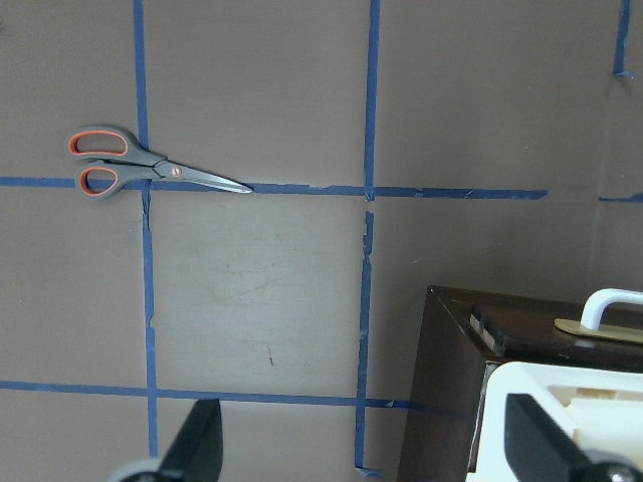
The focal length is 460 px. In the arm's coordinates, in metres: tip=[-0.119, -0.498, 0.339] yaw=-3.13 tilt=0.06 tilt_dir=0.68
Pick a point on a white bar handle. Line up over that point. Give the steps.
White bar handle: at (601, 298)
Where the gripper would land: (351, 249)
Error right in the picture ≈ 0.180 m
Error up in the picture ≈ -0.010 m
Picture right, in the arm's axes = (cos(yaw), sin(yaw)) = (cos(-3.13), sin(-3.13)) = (-1.000, -0.012)
Picture up, in the arm's axes = (-sin(yaw), cos(yaw)) = (0.012, -1.000)
Move = error right × picture right + error up × picture up = 0.180 × (-1.000, -0.012) + (-0.010) × (0.012, -1.000) = (-0.180, 0.008) m
Goal = tip + move = (-0.119, -0.498) + (-0.180, 0.008) = (-0.299, -0.490) m
Distance to move = √((-0.180)² + 0.008²) = 0.180 m
Already lined up (within 0.02 m)? 0.180 ≥ 0.02, so no
